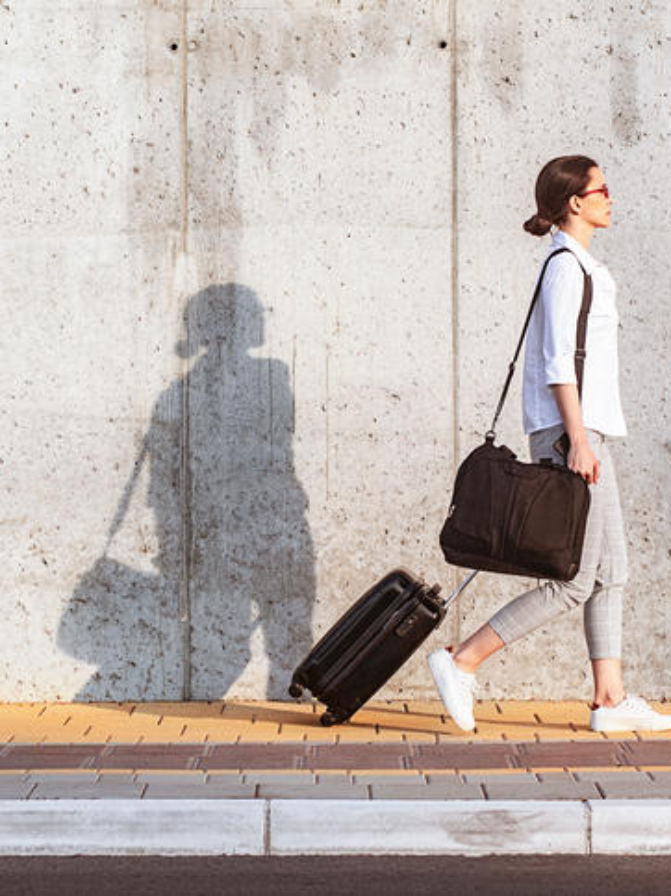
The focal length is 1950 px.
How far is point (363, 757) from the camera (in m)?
6.777
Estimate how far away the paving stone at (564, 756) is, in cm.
669.9
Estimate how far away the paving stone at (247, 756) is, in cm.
679.3
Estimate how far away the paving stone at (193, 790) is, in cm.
601.2
